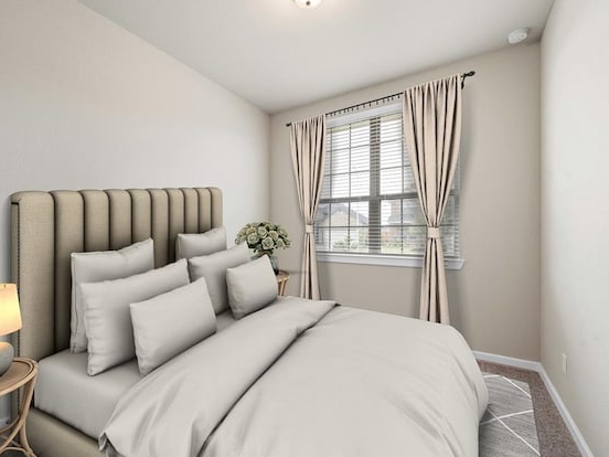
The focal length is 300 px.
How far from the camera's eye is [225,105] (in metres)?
3.16

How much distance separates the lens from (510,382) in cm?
216

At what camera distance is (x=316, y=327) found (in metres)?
1.73

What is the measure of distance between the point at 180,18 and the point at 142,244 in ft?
5.34

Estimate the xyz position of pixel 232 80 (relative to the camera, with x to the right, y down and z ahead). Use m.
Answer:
(-0.75, -1.52, 2.99)

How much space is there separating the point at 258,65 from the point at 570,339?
3.12 m

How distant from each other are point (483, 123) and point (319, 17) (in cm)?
172

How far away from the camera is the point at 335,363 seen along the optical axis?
4.14ft

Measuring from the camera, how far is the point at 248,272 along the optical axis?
6.70 ft

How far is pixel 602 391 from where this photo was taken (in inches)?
58.3

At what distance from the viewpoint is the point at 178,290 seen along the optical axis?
153cm

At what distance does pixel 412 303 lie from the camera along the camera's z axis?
3073 mm

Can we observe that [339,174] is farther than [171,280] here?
Yes

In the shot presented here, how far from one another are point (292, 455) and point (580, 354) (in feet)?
6.00

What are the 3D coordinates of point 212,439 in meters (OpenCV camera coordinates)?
(-0.30, 0.67, 0.93)

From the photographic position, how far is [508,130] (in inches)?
105

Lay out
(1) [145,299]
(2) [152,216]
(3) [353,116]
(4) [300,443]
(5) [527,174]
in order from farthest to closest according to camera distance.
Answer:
(3) [353,116] > (5) [527,174] > (2) [152,216] > (1) [145,299] > (4) [300,443]

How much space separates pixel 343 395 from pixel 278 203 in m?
3.00

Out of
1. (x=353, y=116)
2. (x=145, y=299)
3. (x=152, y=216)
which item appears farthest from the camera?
(x=353, y=116)

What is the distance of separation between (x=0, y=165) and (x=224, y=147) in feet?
6.14

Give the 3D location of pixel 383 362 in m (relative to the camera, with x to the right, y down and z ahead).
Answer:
(0.33, 0.58, 1.30)

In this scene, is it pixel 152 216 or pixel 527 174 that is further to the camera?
pixel 527 174

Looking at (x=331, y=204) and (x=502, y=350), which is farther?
(x=331, y=204)
